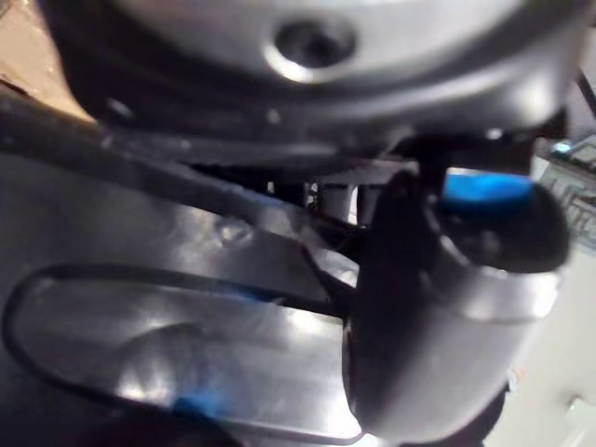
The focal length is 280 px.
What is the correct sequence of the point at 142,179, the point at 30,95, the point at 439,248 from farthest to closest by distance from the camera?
1. the point at 30,95
2. the point at 142,179
3. the point at 439,248

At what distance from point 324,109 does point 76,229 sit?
0.119 m

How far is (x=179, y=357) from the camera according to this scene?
127mm

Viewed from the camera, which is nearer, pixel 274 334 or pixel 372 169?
pixel 372 169

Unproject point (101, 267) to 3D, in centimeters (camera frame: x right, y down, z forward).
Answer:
(-8.7, 1.2, 11.5)

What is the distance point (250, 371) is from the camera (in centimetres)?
13.5

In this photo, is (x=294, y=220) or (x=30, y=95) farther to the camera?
(x=30, y=95)

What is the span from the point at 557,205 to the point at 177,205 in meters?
0.117

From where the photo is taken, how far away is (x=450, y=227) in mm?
46

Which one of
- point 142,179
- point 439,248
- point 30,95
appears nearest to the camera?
point 439,248

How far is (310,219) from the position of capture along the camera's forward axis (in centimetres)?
11.5

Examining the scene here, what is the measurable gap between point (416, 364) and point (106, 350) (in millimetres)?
128

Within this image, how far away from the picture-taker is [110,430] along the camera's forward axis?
4.84 inches

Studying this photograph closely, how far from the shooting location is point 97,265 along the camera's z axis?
0.378 feet

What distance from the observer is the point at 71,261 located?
114 millimetres

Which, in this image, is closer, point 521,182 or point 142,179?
point 521,182

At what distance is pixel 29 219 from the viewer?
11.0cm

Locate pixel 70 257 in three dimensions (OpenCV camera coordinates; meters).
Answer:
(-0.099, 0.008, 0.114)

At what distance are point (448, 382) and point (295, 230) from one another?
0.251 feet

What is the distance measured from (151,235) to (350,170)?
0.090 m

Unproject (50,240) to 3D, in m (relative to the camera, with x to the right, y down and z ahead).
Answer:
(-0.106, 0.001, 0.112)

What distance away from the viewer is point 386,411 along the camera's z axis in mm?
66
